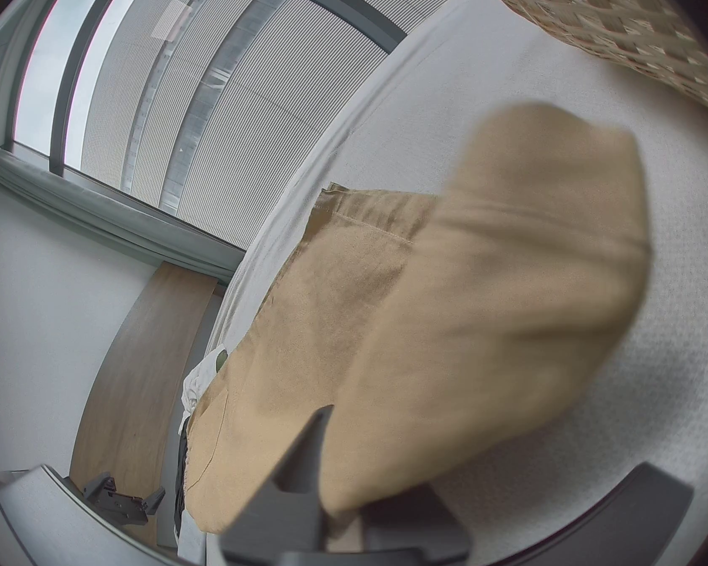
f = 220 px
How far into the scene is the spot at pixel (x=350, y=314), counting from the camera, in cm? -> The camera is 11 cm from the spot at pixel (x=350, y=314).
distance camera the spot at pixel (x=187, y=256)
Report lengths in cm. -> 108 cm.
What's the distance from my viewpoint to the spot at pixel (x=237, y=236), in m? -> 1.20 m, roughly.
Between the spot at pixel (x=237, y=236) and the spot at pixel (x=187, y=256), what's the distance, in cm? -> Around 33 cm, point to point.
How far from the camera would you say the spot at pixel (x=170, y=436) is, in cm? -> Looks like 59 cm.
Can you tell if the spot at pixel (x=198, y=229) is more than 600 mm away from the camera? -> yes
